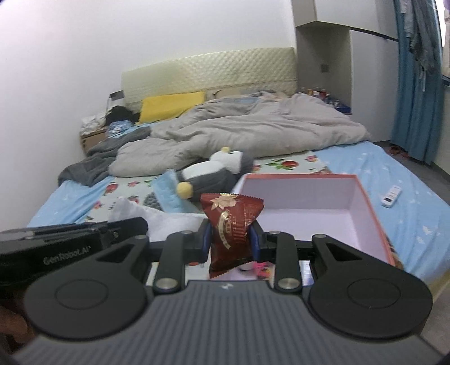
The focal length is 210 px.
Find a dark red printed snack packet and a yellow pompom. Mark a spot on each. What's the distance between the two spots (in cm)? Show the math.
Dark red printed snack packet: pixel (230, 213), depth ≈ 14.7 cm
Yellow pompom: pixel (185, 190), depth ≈ 57.5 cm
Gap across the image ≈ 12.2 cm
Depth gap = 57.5 − 14.7 = 42.8 cm
Total distance = √(gap across the image² + depth gap²) = √(12.2² + 42.8²) = 44.5 cm
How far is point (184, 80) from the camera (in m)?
1.913
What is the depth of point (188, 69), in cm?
187.3
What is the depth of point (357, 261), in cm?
6.4
